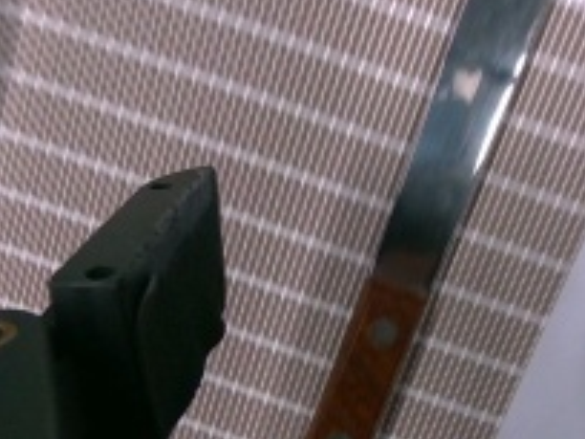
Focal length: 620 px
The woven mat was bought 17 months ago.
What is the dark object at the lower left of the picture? Part of the gripper
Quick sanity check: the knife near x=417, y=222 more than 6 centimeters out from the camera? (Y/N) Y
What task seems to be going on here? Possibly picking up a utensil
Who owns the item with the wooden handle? I can't tell from the photo who owns it.
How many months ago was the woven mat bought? The woven mat was bought 17 months ago.
